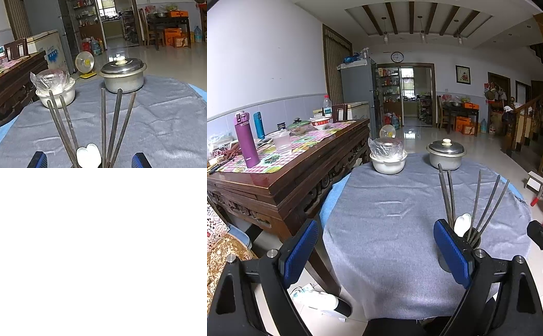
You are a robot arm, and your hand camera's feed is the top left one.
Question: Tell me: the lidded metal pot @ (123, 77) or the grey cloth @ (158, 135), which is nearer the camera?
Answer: The grey cloth.

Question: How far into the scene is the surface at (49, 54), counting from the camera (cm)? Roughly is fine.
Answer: 228 cm.

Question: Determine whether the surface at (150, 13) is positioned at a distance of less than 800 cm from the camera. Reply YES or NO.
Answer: YES.

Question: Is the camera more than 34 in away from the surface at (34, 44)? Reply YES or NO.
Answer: YES.

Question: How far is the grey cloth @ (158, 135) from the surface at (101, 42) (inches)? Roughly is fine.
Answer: 177 in.

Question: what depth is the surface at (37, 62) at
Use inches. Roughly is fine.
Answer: 43 in.

